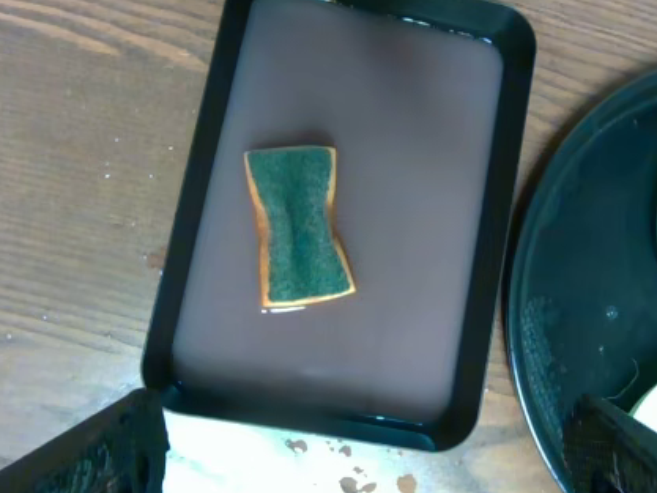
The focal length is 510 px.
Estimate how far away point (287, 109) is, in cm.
32.6
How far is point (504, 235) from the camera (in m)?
0.318
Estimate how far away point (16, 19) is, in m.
0.311
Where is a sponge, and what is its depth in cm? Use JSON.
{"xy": [301, 227], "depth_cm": 29.8}
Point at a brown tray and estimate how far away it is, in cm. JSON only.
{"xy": [213, 189], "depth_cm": 31.5}
